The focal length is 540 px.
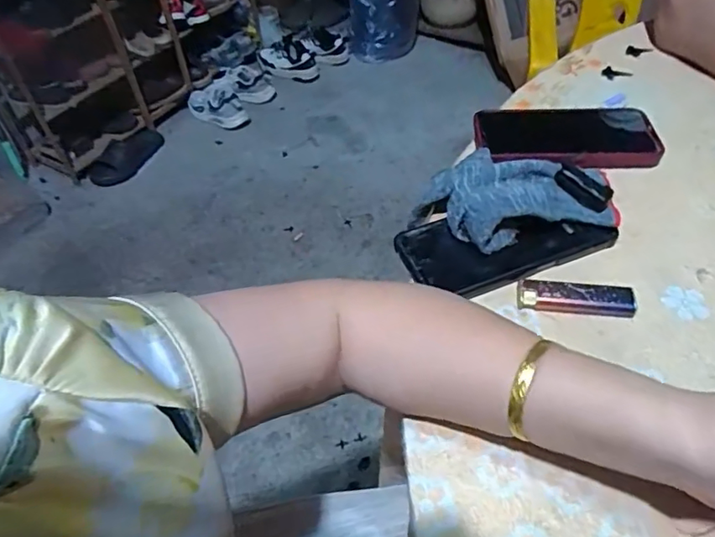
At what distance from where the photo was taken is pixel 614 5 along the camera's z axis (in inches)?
49.96

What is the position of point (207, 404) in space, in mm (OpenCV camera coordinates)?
(-73, 66, 260)

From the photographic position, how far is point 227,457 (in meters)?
1.166

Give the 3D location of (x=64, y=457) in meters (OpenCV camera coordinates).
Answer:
(-0.108, 0.070, 0.198)

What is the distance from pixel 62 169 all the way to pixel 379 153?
113.2 centimetres

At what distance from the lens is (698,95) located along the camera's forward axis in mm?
550

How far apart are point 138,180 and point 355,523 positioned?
169.0 cm

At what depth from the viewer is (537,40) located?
1.108 meters

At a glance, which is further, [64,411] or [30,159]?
[30,159]

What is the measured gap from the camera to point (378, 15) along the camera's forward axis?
225.6 centimetres

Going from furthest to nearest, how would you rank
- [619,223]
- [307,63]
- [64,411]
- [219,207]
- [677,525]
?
[307,63]
[219,207]
[619,223]
[677,525]
[64,411]

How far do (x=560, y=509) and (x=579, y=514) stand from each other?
1.0 centimetres

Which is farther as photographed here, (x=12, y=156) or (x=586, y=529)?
(x=12, y=156)

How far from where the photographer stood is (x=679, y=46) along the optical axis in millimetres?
593

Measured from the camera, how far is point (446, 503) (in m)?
0.304

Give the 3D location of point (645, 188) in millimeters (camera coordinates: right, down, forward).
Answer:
(248, -69, 462)

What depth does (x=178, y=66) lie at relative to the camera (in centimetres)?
201.2

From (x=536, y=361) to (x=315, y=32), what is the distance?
2.288 metres

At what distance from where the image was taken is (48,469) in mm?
189

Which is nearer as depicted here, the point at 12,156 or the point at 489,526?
the point at 489,526

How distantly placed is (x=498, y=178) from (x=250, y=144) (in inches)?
67.85

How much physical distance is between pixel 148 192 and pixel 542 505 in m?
1.870

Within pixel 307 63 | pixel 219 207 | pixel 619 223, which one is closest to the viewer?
pixel 619 223
